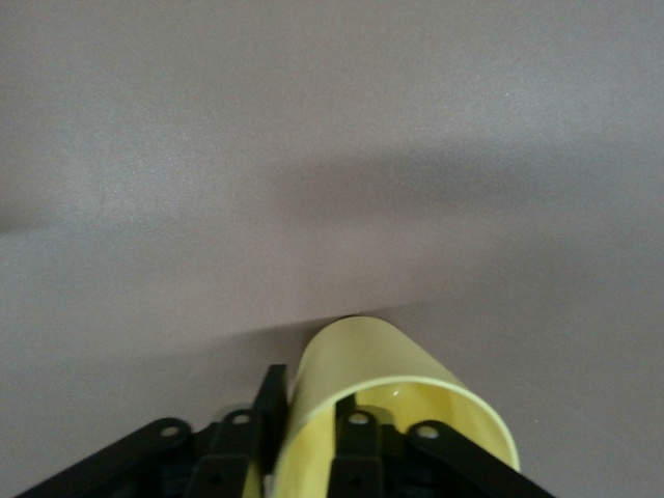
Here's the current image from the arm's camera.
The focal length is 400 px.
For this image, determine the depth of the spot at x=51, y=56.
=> Somewhere near 16.4 cm.
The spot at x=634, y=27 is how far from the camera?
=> 18.2 cm or so.
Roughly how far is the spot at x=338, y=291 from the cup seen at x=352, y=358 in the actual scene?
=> approx 5.7 cm
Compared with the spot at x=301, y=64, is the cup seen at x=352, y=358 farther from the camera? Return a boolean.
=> false
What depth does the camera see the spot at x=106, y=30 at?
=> Approximately 16.4 cm.
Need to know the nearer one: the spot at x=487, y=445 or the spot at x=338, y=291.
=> The spot at x=487, y=445 is the nearer one.
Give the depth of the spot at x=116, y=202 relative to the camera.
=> Depth: 17.7 cm.
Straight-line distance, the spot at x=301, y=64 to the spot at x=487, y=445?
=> About 16.8 cm, straight-line.
